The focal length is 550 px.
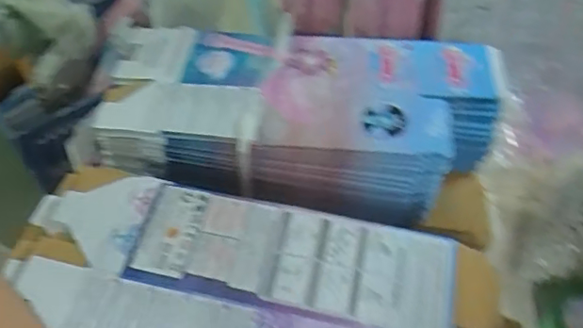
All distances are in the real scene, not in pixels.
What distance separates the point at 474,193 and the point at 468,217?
1.57 inches

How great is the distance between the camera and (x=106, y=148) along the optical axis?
0.70 m

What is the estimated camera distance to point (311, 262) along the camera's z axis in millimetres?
529

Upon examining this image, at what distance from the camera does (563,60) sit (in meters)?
0.93

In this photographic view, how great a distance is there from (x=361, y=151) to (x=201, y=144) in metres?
0.19

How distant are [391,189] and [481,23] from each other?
41.9 centimetres

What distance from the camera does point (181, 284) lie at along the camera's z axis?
51.6 cm

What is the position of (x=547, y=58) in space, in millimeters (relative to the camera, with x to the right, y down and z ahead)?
(445, -183, 931)

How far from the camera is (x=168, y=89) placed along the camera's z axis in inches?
27.37

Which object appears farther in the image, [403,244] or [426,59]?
[426,59]

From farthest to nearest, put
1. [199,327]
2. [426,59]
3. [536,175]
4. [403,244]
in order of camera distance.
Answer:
[536,175], [426,59], [403,244], [199,327]

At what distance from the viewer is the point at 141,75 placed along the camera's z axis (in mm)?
712

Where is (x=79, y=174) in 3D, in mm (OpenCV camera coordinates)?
(-222, 11, 577)

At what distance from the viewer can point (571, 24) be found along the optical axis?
0.95 metres

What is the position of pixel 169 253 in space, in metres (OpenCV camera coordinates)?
(-0.117, 0.084, 0.533)

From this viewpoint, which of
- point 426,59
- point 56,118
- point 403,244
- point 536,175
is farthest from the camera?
point 56,118

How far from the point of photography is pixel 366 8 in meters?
0.95

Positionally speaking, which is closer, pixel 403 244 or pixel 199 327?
pixel 199 327

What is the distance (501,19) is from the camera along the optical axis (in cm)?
91.1

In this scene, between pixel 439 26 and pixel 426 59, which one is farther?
pixel 439 26

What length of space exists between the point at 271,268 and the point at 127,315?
5.26 inches

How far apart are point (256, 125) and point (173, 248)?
0.624 feet

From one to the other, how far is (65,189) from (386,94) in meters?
0.38
